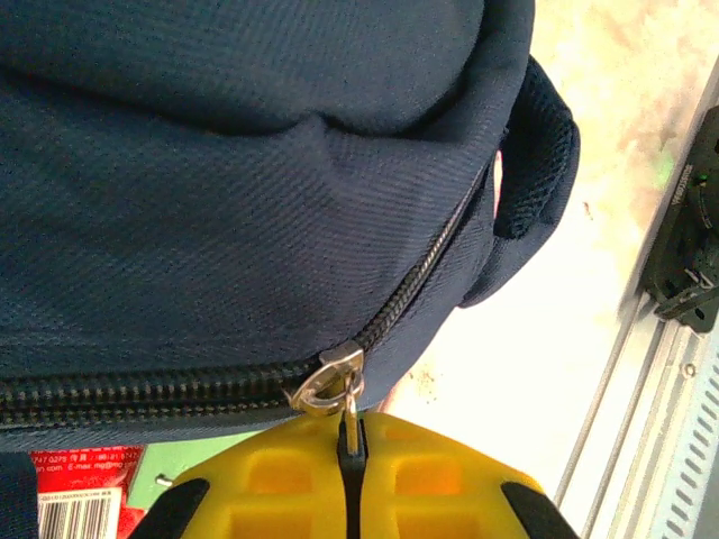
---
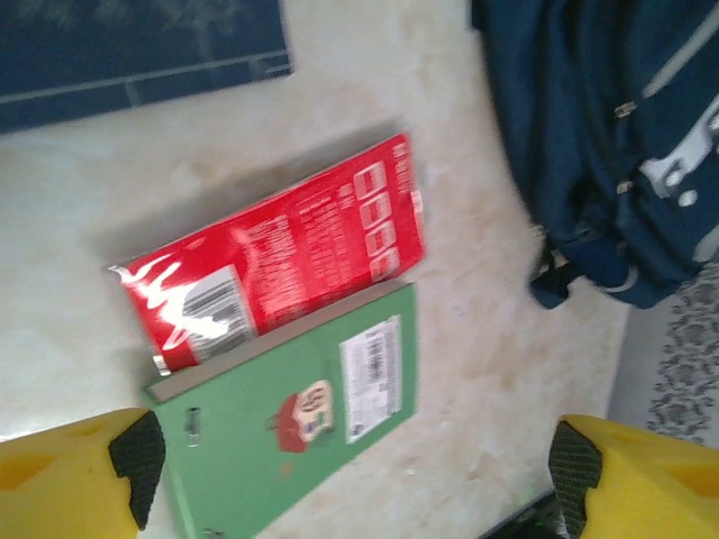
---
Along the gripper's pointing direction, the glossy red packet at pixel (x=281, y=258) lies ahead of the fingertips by 10.8 centimetres.
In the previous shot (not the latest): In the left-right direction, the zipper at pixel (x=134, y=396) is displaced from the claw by 3.8 centimetres to the left.
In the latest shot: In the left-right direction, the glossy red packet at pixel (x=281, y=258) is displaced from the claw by 3.3 centimetres to the left.
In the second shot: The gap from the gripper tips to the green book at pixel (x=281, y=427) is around 11.6 centimetres.
